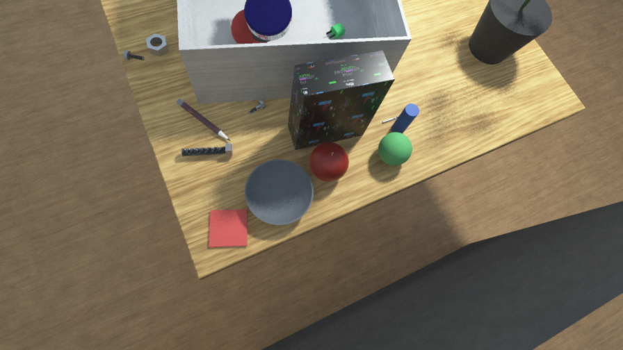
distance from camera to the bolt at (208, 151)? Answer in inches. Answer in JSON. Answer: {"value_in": 27}
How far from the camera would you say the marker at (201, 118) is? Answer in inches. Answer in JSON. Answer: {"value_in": 28}
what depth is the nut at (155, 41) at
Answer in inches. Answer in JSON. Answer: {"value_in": 30}
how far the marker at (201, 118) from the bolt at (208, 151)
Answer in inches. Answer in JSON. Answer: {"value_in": 3}
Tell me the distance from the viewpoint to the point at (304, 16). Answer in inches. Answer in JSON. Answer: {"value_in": 33}
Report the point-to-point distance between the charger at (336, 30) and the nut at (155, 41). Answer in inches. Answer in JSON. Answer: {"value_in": 16}
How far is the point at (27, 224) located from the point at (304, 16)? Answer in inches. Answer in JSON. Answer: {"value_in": 51}
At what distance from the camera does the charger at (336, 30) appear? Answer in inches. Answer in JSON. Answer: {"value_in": 32}
